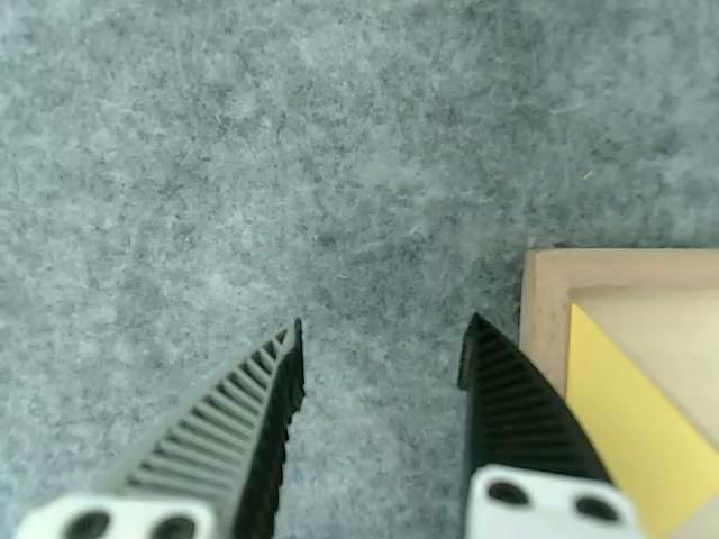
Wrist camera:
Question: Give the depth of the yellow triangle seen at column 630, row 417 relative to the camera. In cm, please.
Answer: About 13.4 centimeters.

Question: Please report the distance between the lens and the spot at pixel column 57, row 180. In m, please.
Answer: About 0.131 meters.

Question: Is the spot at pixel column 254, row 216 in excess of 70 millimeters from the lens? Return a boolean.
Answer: True

